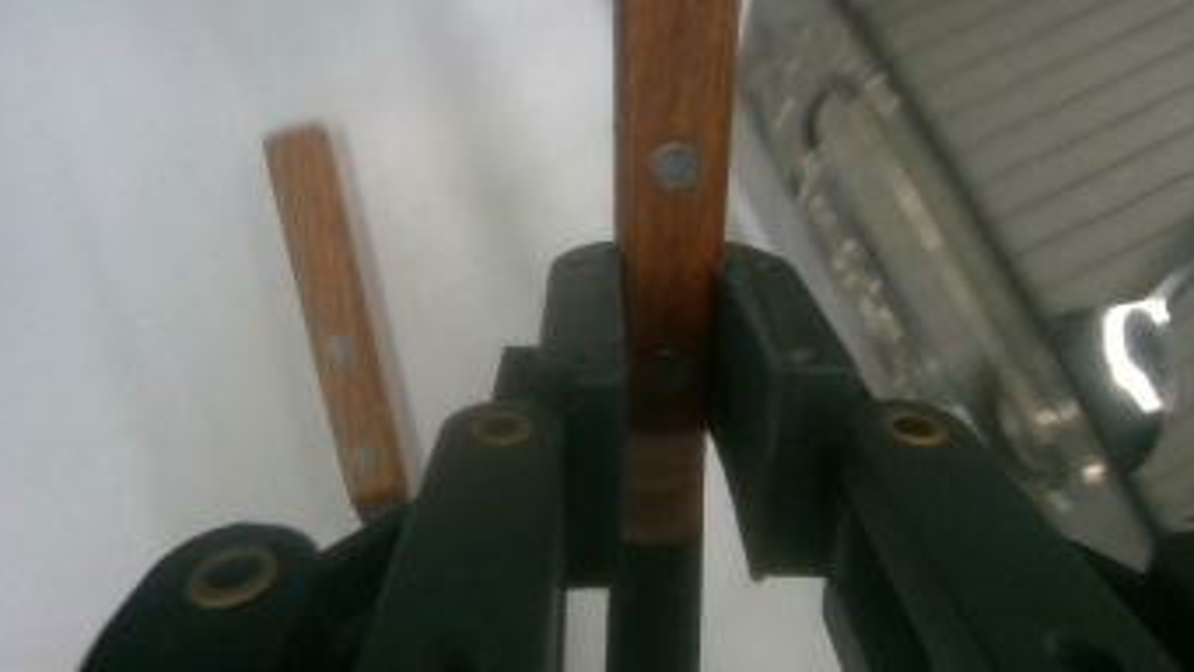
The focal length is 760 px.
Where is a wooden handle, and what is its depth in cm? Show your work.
Location: (295, 148)
Edges: (309, 326), (367, 313)
Size in pixels = sqrt((367 - 309)**2 + (326 - 313)**2) = 59 px
Physical size ~ 1.5 cm
Distance = focal length * physical size / size in pixels = 760 * 1.5 / 59 = 19.3 cm
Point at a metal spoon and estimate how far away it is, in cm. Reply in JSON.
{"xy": [1111, 337], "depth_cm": 18.9}
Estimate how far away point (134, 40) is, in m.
0.215
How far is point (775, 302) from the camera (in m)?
0.081
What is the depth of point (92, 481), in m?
0.190
